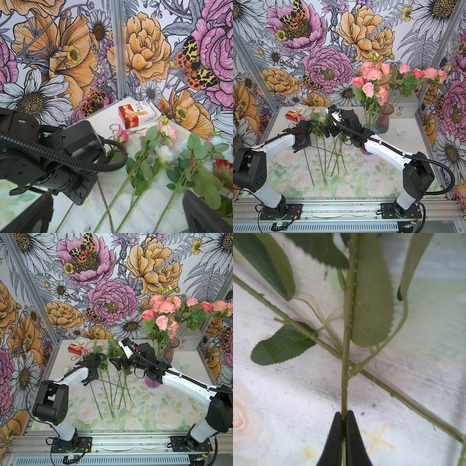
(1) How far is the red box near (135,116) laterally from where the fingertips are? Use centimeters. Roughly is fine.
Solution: right 7 cm
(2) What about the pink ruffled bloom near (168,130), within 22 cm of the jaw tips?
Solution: no
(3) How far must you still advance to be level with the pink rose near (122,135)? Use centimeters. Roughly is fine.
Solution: 32 cm
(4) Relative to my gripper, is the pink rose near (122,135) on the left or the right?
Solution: right
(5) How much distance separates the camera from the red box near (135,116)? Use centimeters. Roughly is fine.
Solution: 53 cm
